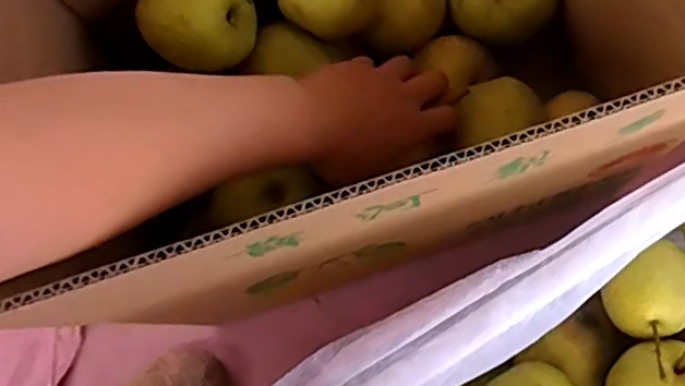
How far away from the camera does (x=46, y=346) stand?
0.660 metres

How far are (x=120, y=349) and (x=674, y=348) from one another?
1.556 ft

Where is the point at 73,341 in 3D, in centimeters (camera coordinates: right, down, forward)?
(-23.3, 13.0, 64.7)

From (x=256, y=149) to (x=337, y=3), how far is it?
196 mm

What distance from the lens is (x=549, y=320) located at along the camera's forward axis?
341 mm

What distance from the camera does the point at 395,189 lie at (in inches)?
11.13

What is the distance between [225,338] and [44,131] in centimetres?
40.8

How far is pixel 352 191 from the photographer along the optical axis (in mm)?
277

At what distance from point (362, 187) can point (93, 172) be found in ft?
0.338

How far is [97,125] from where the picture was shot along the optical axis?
277 mm

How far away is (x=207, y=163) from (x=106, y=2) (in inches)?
10.16

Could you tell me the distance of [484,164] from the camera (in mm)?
301

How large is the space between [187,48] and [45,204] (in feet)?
0.819

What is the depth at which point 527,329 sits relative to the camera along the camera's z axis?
0.334 m

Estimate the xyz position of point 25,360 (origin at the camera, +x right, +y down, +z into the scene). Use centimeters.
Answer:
(-27.6, 14.7, 65.6)

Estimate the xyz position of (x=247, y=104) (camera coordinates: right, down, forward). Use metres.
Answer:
(-0.046, -0.046, 0.351)

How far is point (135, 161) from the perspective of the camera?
0.952 feet

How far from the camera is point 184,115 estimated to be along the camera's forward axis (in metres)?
0.317
